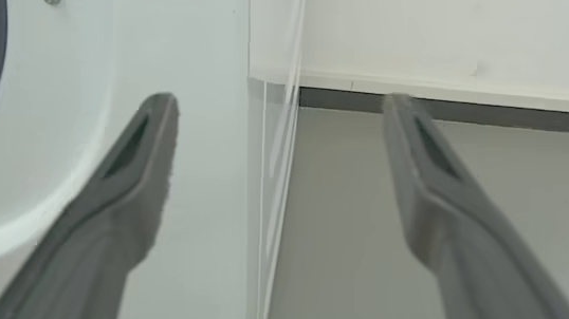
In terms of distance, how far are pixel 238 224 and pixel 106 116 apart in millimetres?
99

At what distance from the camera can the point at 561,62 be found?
843 millimetres

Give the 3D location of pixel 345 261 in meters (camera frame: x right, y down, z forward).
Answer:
(0.079, 0.132, 0.719)

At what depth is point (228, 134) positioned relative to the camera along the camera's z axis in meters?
0.271

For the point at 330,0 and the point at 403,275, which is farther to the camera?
the point at 330,0

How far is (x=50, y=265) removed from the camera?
0.073 metres

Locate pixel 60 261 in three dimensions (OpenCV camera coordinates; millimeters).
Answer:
(-31, 14, 74)

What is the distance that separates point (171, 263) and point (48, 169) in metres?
0.098

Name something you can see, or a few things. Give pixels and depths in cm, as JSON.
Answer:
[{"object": "washing machine", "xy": [201, 155], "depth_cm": 28.2}]

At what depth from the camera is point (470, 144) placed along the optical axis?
0.903 meters

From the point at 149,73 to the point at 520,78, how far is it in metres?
0.782

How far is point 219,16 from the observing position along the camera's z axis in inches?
8.88

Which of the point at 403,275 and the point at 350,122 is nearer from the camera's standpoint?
the point at 403,275

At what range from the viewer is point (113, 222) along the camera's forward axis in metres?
0.081

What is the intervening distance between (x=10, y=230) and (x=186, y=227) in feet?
0.442

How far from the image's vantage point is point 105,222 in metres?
0.080

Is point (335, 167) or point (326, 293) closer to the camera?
point (326, 293)

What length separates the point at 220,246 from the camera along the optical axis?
33.0cm
